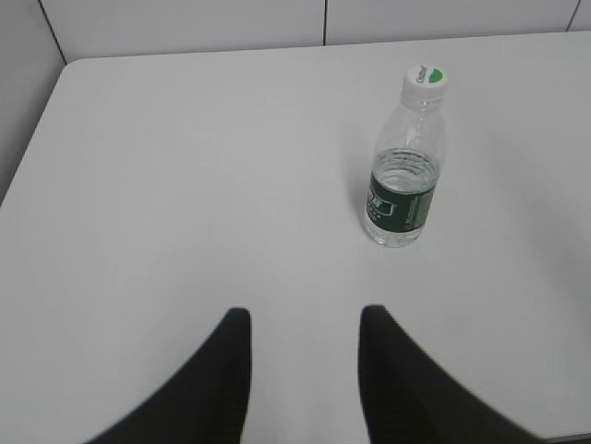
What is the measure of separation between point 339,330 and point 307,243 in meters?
0.096

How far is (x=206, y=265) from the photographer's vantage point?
0.431m

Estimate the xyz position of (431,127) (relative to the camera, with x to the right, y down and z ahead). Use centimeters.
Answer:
(10.8, -6.3, 36.0)

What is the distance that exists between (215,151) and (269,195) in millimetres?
101

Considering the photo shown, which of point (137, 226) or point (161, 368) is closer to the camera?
point (161, 368)

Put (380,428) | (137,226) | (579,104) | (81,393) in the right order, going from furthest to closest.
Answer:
1. (579,104)
2. (137,226)
3. (81,393)
4. (380,428)

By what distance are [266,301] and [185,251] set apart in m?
0.100

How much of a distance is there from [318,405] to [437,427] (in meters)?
0.298

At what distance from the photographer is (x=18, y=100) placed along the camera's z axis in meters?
0.580

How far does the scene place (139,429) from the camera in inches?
2.70

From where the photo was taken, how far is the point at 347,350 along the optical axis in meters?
0.372

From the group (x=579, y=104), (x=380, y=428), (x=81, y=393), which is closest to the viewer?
(x=380, y=428)

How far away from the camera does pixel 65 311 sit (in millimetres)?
401

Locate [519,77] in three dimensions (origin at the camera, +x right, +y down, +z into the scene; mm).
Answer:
(313, -181, 640)

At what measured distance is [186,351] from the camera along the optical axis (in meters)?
0.374

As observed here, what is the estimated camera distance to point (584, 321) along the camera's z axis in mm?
385

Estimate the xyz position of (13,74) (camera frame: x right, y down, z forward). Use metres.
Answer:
(-0.352, -0.165, 0.572)

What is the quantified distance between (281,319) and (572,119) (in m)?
0.452

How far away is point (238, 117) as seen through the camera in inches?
23.22

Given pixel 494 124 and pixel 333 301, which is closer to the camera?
pixel 333 301

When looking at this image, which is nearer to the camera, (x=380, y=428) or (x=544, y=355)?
(x=380, y=428)

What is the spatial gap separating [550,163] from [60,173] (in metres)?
0.557

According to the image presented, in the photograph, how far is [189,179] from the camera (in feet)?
1.679
